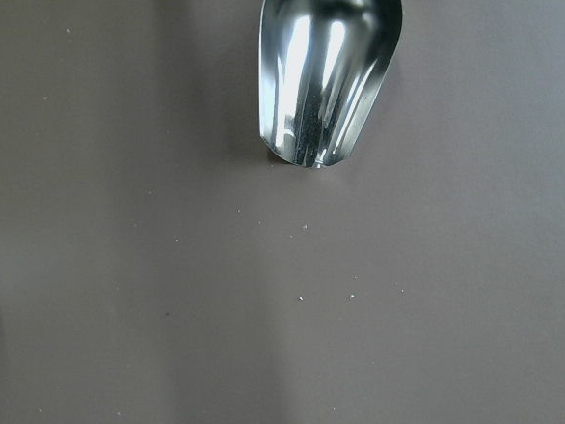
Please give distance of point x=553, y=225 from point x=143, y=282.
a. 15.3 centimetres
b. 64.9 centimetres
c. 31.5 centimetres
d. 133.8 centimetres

c

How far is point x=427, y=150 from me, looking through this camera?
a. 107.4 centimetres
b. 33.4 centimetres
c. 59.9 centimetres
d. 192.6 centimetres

b

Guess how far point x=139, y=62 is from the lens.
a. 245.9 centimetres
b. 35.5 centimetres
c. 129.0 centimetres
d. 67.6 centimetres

b

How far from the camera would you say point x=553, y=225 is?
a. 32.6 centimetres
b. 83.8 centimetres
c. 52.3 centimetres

a

